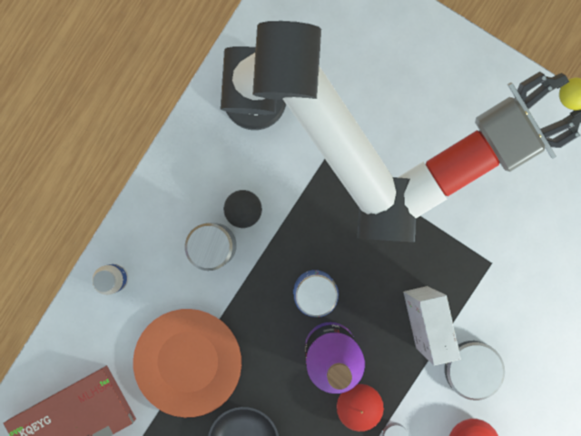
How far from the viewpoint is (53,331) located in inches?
62.18

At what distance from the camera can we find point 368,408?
1.517 metres

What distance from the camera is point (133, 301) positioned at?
5.182 feet

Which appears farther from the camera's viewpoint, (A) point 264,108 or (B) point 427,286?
(B) point 427,286

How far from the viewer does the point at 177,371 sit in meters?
1.575

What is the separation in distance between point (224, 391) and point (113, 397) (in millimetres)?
161

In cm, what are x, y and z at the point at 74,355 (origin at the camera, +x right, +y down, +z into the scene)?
(-32.1, 20.5, 157.9)

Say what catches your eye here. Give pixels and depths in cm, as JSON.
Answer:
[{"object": "can", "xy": [476, 371], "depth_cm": 154.4}]

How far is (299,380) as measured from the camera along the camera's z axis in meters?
1.579

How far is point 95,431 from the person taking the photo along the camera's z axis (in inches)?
60.57

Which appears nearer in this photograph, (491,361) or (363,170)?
(363,170)

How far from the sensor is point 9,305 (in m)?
2.408

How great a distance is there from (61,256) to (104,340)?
0.870m

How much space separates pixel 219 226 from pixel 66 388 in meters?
0.336

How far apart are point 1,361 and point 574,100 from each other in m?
1.573

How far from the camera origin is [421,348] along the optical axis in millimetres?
1497

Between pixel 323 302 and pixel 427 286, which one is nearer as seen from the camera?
pixel 323 302

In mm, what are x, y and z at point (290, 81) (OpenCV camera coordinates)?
(-1, -150, 1161)
